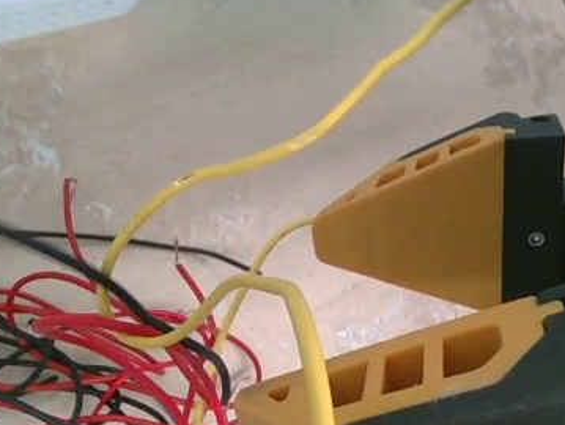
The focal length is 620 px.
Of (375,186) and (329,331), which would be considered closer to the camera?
(375,186)

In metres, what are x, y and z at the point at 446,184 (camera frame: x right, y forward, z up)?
(0.047, 0.174, 0.008)

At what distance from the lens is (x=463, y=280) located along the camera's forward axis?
0.610 feet

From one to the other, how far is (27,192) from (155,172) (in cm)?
7.1

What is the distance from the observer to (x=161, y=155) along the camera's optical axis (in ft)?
1.25

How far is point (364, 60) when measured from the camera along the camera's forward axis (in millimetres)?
470

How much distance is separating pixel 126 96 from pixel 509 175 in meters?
0.28

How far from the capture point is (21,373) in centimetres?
31.1

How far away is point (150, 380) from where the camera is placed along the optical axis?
323 mm

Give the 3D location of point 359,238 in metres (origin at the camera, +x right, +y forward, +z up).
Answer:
(0.024, 0.189, -0.008)

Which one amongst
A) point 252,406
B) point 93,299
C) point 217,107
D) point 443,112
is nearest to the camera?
point 252,406

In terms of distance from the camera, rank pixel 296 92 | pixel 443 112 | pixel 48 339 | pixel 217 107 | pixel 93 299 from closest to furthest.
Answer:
pixel 48 339, pixel 93 299, pixel 217 107, pixel 296 92, pixel 443 112

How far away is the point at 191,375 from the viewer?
1.052 feet

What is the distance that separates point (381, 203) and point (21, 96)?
0.26 metres

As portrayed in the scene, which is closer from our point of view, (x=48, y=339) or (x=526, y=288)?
(x=526, y=288)

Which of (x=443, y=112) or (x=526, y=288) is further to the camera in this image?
(x=443, y=112)

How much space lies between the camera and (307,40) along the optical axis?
0.46 metres

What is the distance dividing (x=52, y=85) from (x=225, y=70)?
0.11 meters

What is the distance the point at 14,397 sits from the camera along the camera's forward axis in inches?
11.74

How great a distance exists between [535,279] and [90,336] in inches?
8.78

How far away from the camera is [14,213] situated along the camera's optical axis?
337 mm

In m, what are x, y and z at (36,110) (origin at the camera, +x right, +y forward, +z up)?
(-0.138, 0.361, 0.057)

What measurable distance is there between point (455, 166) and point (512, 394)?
0.324ft
